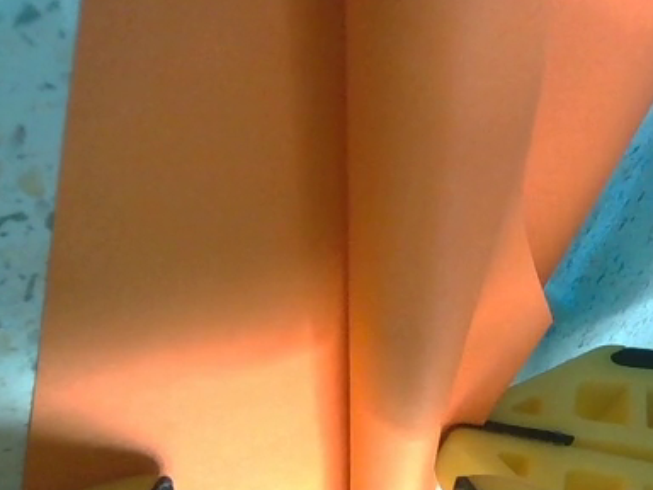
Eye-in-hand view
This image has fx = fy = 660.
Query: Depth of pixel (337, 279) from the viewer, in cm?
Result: Roughly 9.2 cm.
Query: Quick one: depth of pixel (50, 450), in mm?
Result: Roughly 73 mm.
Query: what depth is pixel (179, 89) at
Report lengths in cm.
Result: Roughly 6.1 cm.
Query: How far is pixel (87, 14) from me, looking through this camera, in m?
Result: I'd say 0.052 m.
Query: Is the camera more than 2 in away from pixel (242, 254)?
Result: yes
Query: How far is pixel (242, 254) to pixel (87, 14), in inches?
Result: Approximately 1.3 in.
